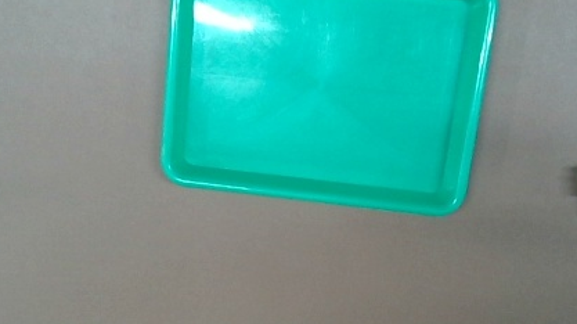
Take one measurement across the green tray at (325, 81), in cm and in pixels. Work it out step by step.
Physical span ~ 33.4 cm
Edges: (167, 68), (480, 98)
Apparent span = sqrt((480 - 167)**2 + (98 - 68)**2) = 314 px
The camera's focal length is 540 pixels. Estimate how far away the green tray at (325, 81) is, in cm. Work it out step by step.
Depth = focal length * physical span / apparent span = 540 * 33.4 / 314 = 57.4 cm
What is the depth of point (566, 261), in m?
0.616
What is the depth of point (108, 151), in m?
0.623
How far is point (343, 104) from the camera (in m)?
0.595
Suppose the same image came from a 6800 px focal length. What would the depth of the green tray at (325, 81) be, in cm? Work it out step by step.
Depth = focal length * physical span / apparent span = 6800 * 33.4 / 314 = 723.3 cm
